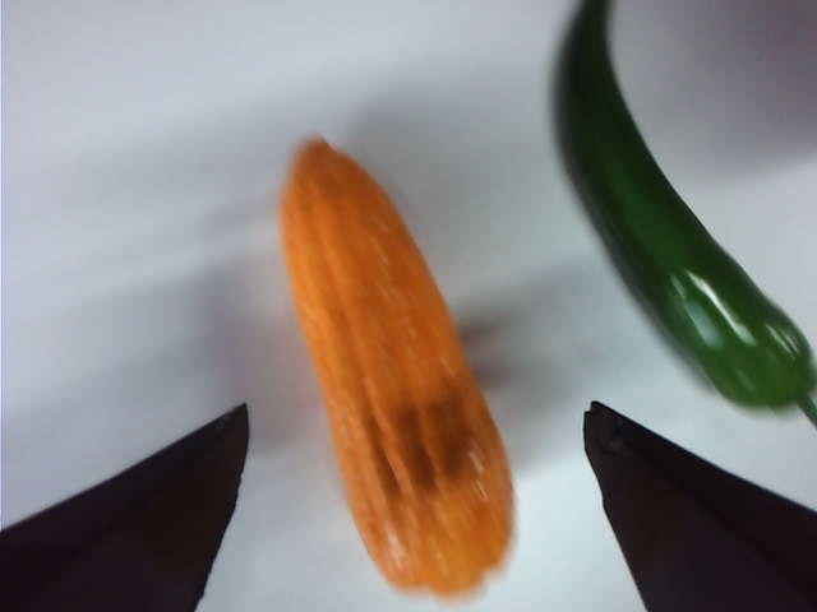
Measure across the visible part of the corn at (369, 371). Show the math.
Physical size ≈ 4.3 cm
Endpoints: (319, 385), (462, 346)
Apparent size = √((462 - 319)² + (385 - 346)²) = 148 px
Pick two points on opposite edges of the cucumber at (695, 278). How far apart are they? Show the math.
Physical size ≈ 14.5 cm
Endpoints: (561, 47), (772, 410)
Apparent size = √((772 - 561)² + (410 - 47)²) = 420 px
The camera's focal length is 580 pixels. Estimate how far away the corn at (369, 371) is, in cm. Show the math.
Depth = focal length · physical size / apparent size = 580 · 4.3 / 148 = 16.9 cm
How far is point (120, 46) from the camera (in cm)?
21.2
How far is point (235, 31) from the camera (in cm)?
21.4
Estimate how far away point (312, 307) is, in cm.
16.7
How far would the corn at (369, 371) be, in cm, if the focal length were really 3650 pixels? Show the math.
Depth = focal length · physical size / apparent size = 3650 · 4.3 / 148 = 106.0 cm
